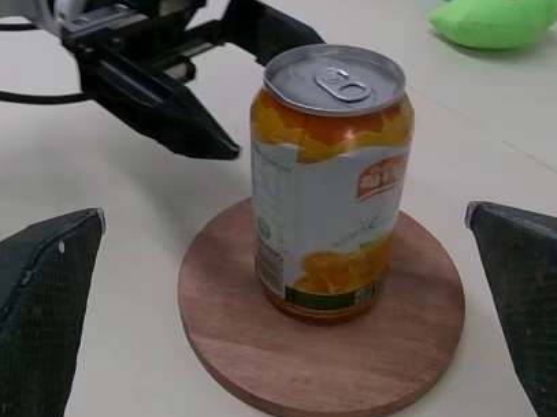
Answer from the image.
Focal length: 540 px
**Question:** Give me the depth of the spot at pixel 222,201. Give it in cm.
**Answer:** 32.8 cm

**Question:** What's the z-distance of the spot at pixel 465,54 from the camera, in cm?
**Answer:** 48.2 cm

**Question:** what is distance of the spot at pixel 215,283 to the camera
Give it in cm.
**Answer:** 27.5 cm

**Question:** How much distance separates the camera from the spot at pixel 475,137, in cm?
**Answer:** 38.8 cm

